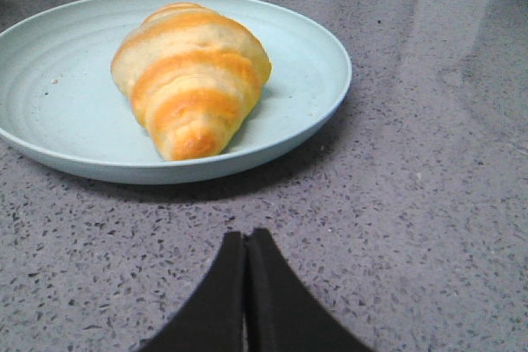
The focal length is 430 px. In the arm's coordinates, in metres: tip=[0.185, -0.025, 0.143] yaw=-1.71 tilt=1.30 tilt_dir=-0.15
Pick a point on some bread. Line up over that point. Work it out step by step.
Bread: at (189, 79)
Where the gripper would land: (254, 342)
Offset right in the picture ≈ -0.029 m
Offset up in the picture ≈ 0.122 m
Picture right, in the arm's axes = (cos(yaw), sin(yaw)) = (cos(-1.71), sin(-1.71)) = (-0.139, -0.990)
Picture up, in the arm's axes = (-sin(yaw), cos(yaw)) = (0.990, -0.139)
Move = offset right · picture right + offset up · picture up = -0.029 · (-0.139, -0.990) + 0.122 · (0.990, -0.139) = (0.125, 0.012) m
Goal = tip + move = (0.185, -0.025) + (0.125, 0.012) = (0.310, -0.013) m
Length of the move = √(0.125² + 0.012²) = 0.126 m
Already lined up (within 0.02 m)? 0.126 ≥ 0.02, so no
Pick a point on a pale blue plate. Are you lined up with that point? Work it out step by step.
Pale blue plate: at (48, 113)
Where the gripper would land: (254, 342)
Offset right in the picture ≈ -0.107 m
Offset up in the picture ≈ 0.125 m
Picture right, in the arm's axes = (cos(yaw), sin(yaw)) = (cos(-1.71), sin(-1.71)) = (-0.139, -0.990)
Picture up, in the arm's axes = (-sin(yaw), cos(yaw)) = (0.990, -0.139)
Move = offset right · picture right + offset up · picture up = -0.107 · (-0.139, -0.990) + 0.125 · (0.990, -0.139) = (0.139, 0.089) m
Goal = tip + move = (0.185, -0.025) + (0.139, 0.089) = (0.324, 0.064) m
Length of the move = √(0.139² + 0.089²) = 0.165 m
Lined up (within 0.02 m)? 0.165 ≥ 0.02, so no
